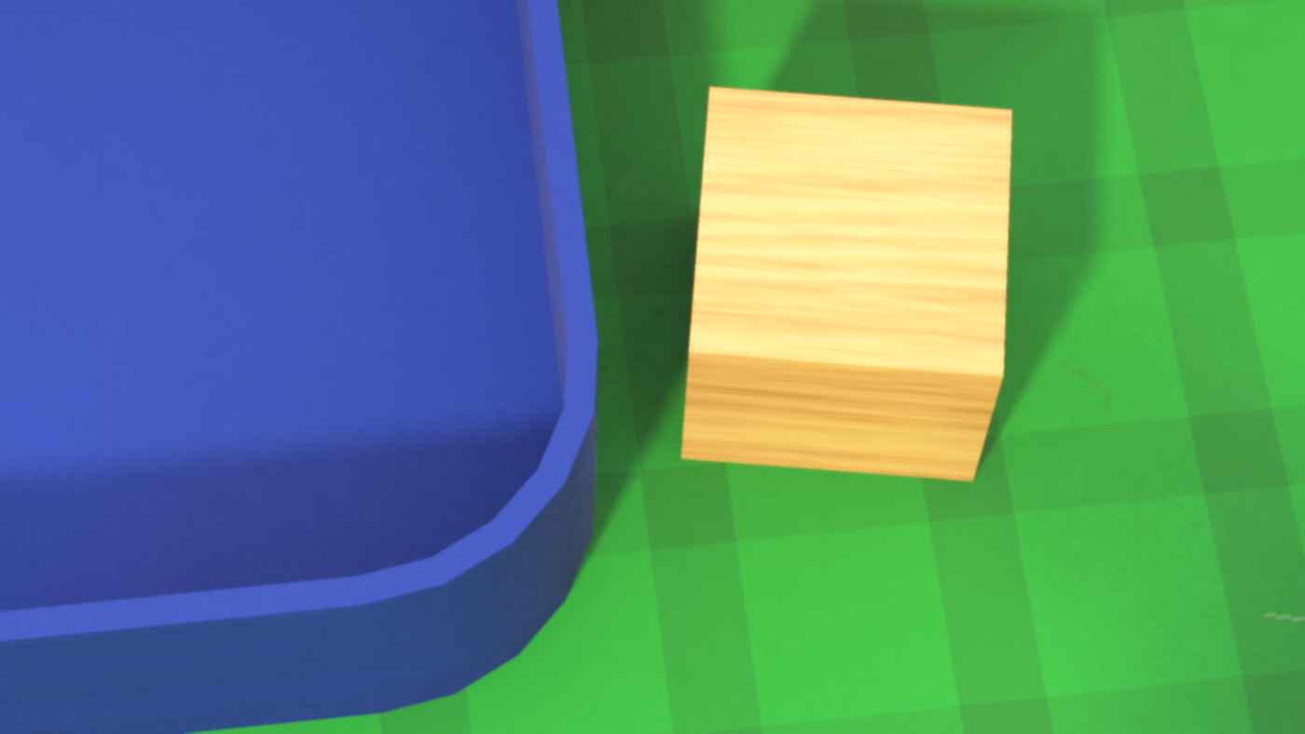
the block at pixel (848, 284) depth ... 483 millimetres.
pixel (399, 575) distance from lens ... 454 millimetres.
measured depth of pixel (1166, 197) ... 536 millimetres.
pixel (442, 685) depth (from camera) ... 491 millimetres.
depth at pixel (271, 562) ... 502 millimetres.
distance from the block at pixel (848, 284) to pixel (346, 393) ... 87 millimetres.
